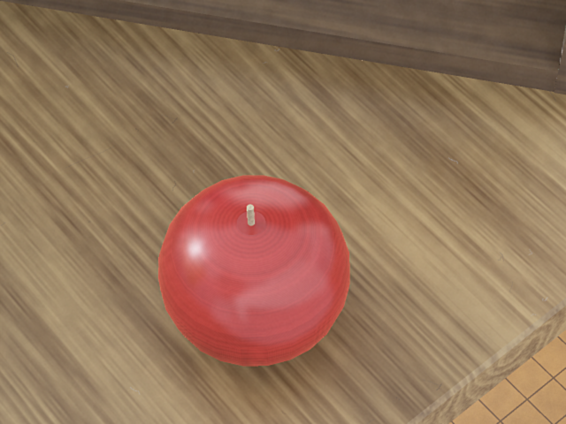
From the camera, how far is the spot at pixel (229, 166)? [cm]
64.2
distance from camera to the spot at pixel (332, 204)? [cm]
63.1
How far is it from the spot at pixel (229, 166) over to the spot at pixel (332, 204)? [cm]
4.8
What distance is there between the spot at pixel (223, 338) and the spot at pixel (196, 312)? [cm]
1.4
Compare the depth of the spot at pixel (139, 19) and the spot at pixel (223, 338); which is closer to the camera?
spot at pixel (223, 338)
